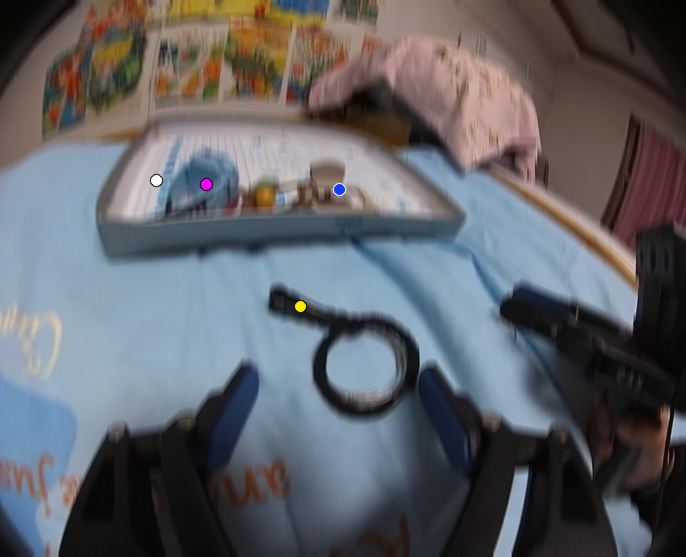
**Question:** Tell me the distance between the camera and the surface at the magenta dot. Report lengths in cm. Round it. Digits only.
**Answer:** 17

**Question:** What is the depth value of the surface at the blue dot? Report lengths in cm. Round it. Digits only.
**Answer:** 21

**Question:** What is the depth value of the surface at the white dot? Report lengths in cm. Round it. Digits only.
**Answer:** 19

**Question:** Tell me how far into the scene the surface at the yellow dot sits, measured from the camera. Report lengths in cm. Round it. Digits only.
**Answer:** 15

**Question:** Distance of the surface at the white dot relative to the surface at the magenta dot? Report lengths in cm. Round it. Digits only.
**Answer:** 8

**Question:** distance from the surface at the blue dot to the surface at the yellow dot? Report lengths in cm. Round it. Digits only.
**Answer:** 12

